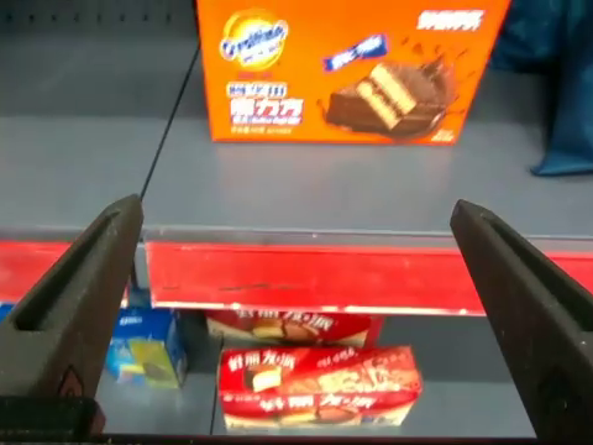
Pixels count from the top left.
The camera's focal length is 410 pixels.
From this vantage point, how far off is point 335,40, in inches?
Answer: It's roughly 9.5 inches from the lens.
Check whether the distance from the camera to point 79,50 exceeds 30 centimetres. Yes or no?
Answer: yes
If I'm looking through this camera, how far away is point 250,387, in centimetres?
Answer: Approximately 46.4 centimetres.
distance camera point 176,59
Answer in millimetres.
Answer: Its depth is about 384 millimetres.
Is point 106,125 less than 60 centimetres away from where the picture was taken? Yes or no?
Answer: yes
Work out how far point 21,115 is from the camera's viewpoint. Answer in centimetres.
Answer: Around 31.1 centimetres.
